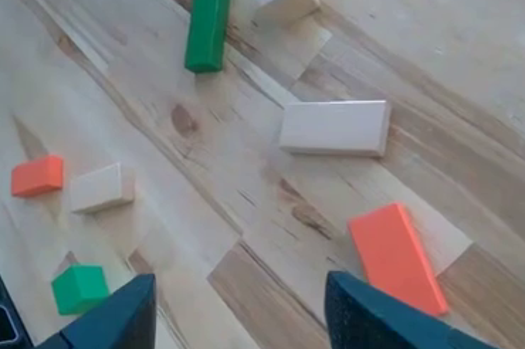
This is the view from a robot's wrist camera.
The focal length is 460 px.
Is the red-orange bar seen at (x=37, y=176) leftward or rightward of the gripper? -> left
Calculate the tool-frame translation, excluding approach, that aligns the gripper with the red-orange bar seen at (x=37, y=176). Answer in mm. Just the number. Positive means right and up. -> (-165, -64)
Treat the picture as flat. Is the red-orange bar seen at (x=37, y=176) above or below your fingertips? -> above
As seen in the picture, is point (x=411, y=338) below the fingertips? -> yes
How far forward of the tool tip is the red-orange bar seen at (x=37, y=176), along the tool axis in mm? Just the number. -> 321
